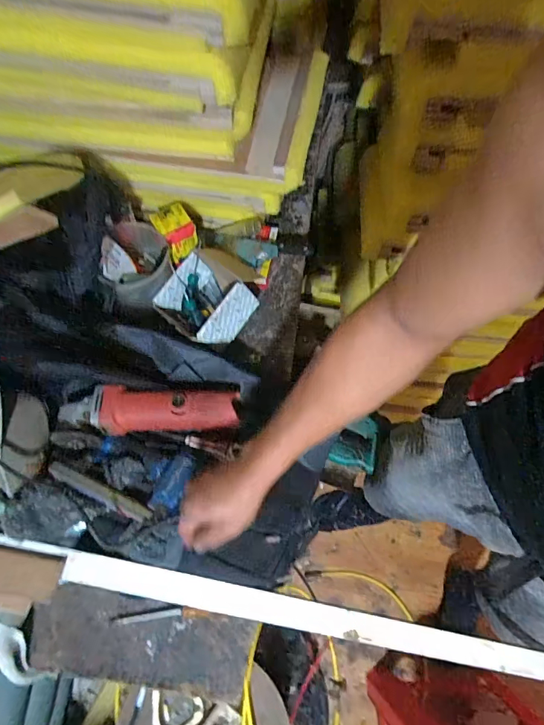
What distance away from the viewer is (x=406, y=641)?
1.907 ft

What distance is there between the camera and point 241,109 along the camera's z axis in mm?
620

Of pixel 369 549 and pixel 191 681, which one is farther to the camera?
pixel 369 549

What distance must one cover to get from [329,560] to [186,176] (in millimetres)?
1034

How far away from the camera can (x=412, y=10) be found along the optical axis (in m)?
0.485

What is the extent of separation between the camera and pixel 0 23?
0.540m

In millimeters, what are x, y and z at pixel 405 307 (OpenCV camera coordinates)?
(109, -45, 339)

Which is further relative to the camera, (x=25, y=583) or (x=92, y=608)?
(x=92, y=608)

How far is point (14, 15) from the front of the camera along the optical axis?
20.80 inches

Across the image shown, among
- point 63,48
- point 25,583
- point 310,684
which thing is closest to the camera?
point 25,583

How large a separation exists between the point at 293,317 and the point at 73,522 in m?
0.490

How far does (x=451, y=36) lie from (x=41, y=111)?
1.960 ft

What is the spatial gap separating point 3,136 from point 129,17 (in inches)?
13.57

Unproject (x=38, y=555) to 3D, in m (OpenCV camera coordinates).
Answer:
(-0.308, 0.255, 0.539)

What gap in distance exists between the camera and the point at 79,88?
24.04 inches

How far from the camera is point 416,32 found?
20.93 inches

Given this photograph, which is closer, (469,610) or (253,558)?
(253,558)

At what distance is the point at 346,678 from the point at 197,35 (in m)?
1.368

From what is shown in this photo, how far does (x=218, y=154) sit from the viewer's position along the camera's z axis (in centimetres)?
69.7

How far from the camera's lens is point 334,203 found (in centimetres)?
122.4

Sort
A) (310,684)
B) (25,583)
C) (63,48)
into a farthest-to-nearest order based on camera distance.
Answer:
(310,684), (63,48), (25,583)

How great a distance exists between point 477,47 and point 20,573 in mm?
862

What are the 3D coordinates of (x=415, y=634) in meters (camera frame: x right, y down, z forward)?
(0.205, 0.388, 0.583)
